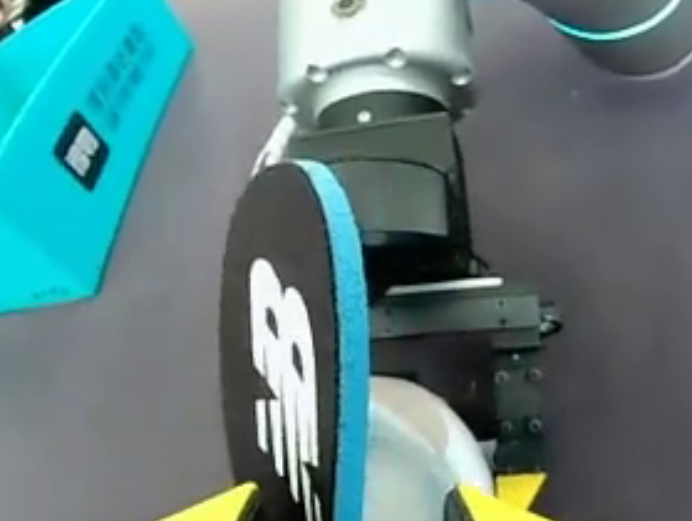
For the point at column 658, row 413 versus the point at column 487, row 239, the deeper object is the point at column 487, row 239.
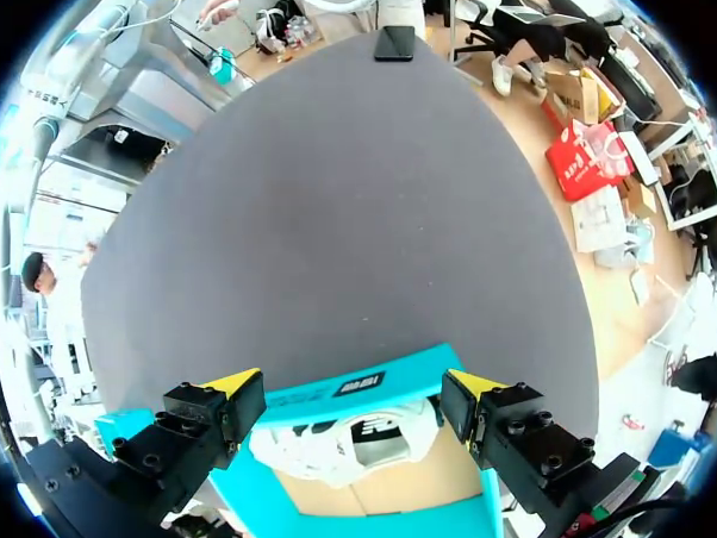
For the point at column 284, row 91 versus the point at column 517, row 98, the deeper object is the point at column 517, row 98.
